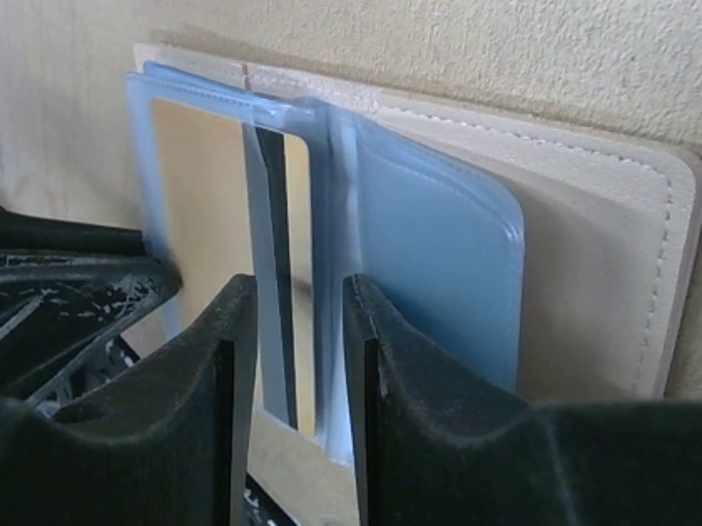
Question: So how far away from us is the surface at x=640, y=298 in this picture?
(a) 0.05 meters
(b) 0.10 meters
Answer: b

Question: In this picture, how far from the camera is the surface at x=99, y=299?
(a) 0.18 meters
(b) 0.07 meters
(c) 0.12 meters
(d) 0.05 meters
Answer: a

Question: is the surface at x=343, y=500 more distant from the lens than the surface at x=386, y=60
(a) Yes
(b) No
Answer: a

